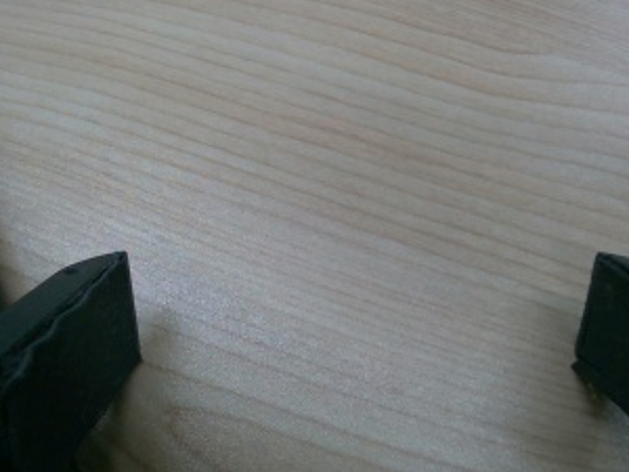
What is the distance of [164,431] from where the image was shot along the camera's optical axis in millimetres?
89

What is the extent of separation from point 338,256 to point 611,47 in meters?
0.11

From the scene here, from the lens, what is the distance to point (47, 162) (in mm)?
119

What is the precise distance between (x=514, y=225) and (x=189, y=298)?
0.08 m

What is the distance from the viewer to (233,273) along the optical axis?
104 mm

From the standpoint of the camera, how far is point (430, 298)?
0.331 feet

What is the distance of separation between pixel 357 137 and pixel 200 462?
84 millimetres

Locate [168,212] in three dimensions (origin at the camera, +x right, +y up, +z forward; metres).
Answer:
(-0.036, 0.006, 0.112)

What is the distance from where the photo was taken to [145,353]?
0.10 m

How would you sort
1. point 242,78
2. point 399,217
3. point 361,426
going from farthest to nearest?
point 242,78
point 399,217
point 361,426

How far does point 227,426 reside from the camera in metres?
0.09

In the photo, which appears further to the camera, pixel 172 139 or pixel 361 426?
pixel 172 139

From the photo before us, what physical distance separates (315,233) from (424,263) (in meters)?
0.03

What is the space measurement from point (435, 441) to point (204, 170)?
8.2 cm

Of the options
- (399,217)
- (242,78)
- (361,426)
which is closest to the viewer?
(361,426)

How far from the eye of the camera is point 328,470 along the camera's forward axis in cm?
8.6

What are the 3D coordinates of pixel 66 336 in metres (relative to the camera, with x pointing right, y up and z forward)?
(-0.034, -0.014, 0.063)

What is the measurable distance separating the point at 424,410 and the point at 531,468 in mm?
22

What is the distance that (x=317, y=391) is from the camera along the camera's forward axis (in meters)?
0.09

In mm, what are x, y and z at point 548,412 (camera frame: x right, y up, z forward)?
(46, -35, 90)

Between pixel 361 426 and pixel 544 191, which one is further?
pixel 544 191

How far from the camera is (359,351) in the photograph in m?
0.10

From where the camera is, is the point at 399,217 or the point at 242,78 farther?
the point at 242,78
